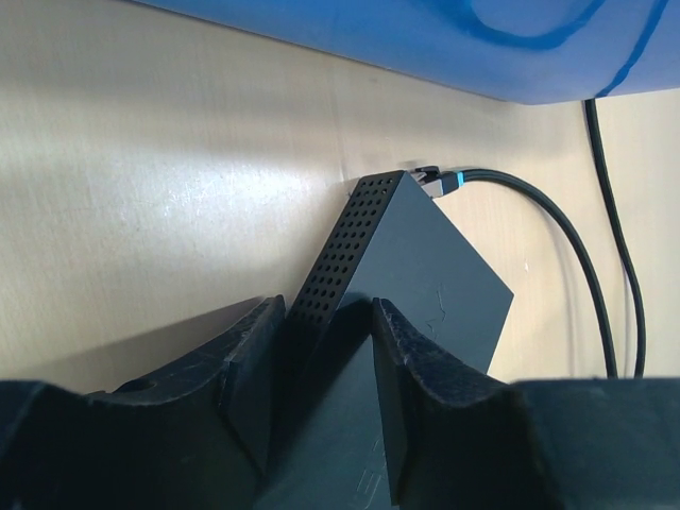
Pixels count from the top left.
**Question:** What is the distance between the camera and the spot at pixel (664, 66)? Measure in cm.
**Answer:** 16.5 cm, roughly.

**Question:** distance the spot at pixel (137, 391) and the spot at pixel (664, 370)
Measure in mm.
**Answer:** Around 543 mm.

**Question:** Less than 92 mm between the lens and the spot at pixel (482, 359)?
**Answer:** Nope.

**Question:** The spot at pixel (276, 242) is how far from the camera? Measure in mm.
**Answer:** Maybe 144 mm.

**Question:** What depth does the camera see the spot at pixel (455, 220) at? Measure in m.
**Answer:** Depth: 0.204 m.

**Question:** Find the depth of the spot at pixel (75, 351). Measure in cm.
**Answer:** 10.8 cm.

